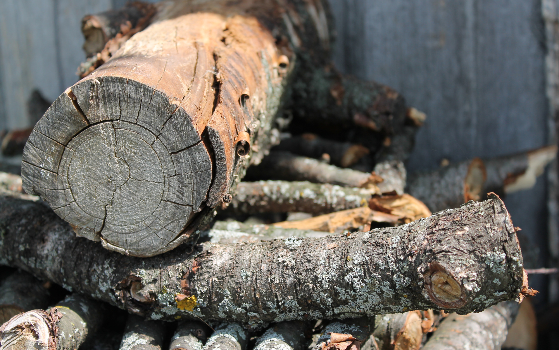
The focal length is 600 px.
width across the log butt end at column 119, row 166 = 19.7 cm
